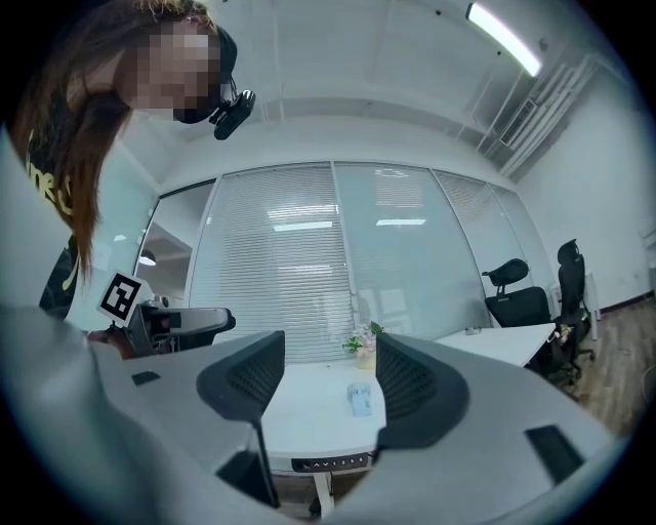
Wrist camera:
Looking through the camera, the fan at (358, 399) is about 33 cm away.
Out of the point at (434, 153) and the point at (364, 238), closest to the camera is the point at (364, 238).
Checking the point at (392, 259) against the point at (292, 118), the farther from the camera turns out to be the point at (292, 118).
